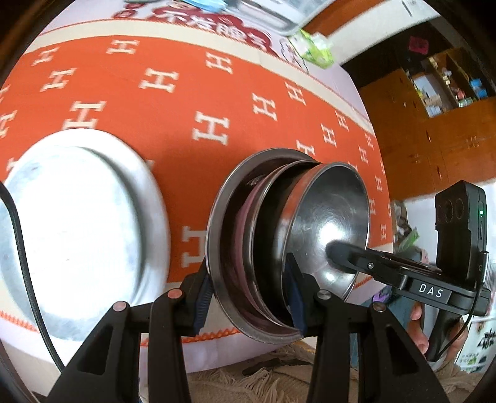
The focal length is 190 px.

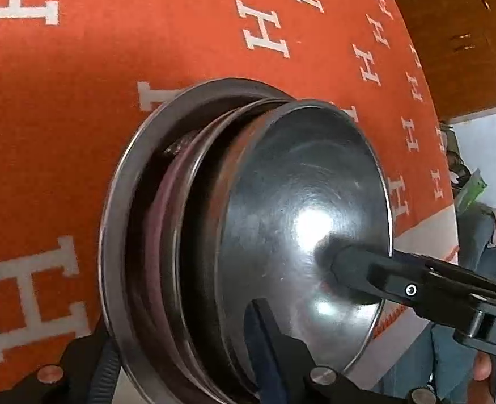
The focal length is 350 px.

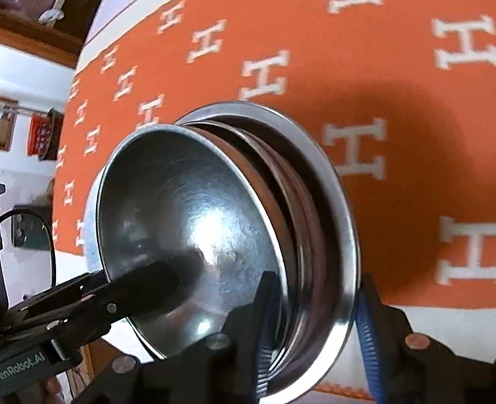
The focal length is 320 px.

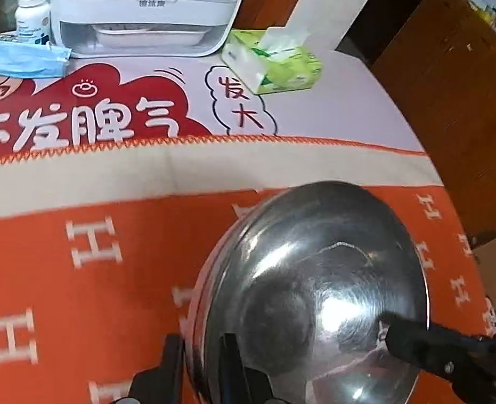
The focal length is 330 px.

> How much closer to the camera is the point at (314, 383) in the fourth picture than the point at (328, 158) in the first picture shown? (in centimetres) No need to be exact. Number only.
22
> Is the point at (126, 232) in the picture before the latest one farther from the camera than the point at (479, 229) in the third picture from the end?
No
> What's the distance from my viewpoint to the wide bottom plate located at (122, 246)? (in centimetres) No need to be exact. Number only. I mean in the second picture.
9
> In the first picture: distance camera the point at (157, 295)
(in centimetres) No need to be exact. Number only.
16
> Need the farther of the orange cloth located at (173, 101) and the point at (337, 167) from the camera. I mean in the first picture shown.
orange cloth located at (173, 101)
